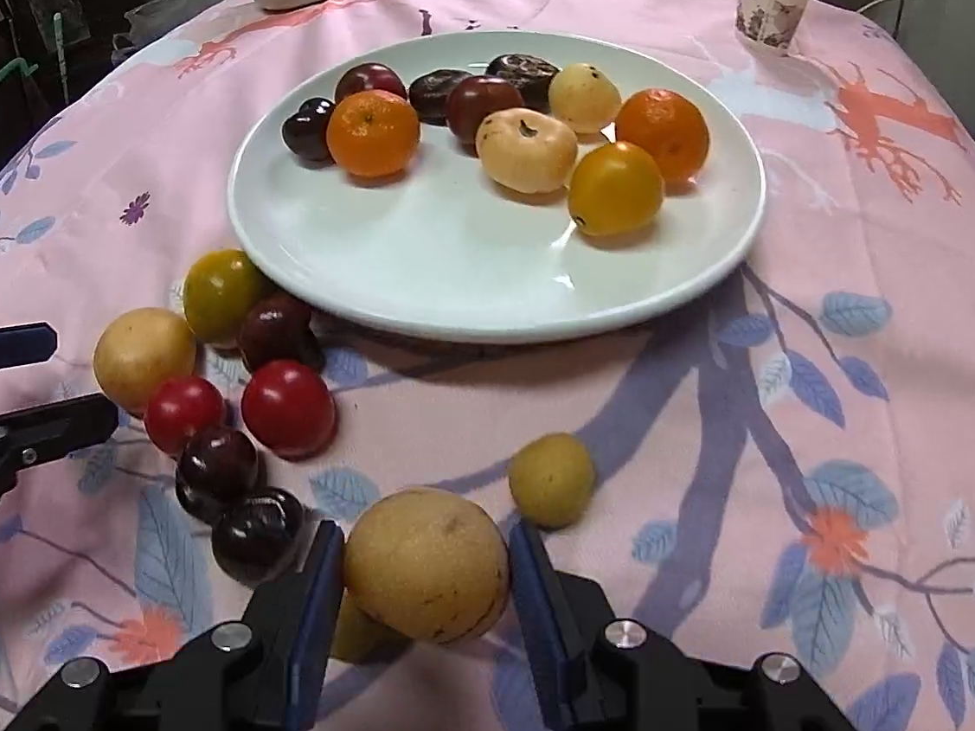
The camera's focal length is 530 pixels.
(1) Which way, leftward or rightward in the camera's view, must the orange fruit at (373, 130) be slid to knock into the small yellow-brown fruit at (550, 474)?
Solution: rightward
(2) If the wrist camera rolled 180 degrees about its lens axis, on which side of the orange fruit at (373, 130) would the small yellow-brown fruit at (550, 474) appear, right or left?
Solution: left
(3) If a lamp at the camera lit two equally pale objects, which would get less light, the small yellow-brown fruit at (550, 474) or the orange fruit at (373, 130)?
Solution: the orange fruit
